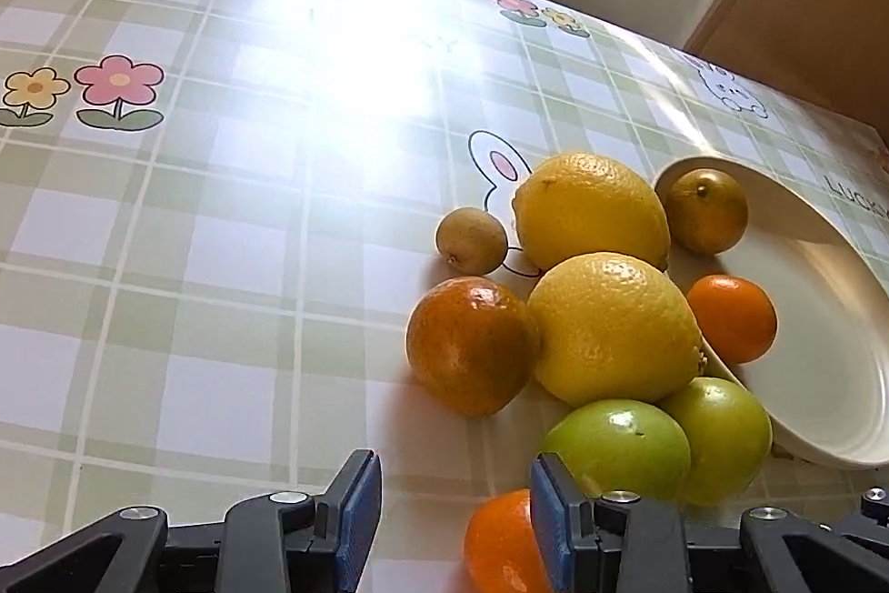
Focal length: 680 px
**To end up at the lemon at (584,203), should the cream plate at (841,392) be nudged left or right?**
left

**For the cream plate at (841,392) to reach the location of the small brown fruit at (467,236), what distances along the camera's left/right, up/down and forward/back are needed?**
left: 0.197 m; up: 0.070 m; back: 0.058 m

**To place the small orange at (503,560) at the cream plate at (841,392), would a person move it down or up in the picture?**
up

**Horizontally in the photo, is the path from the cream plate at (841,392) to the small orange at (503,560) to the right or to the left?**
left

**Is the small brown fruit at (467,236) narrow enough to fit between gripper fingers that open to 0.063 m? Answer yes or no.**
yes

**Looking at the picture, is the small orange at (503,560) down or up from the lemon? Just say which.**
down

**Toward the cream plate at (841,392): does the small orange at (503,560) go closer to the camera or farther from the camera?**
farther

